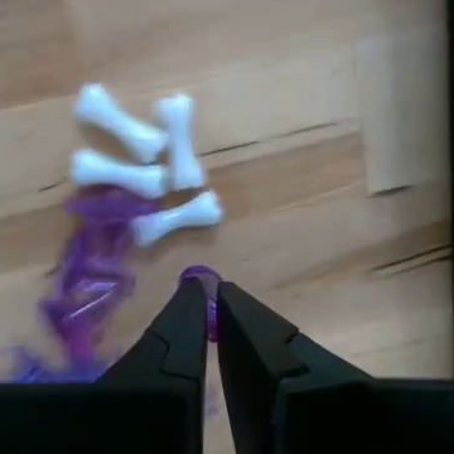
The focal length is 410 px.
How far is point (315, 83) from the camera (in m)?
0.113
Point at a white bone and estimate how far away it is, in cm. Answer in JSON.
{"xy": [97, 109], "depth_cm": 10.9}
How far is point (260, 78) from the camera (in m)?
0.112
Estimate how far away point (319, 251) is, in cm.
12.6
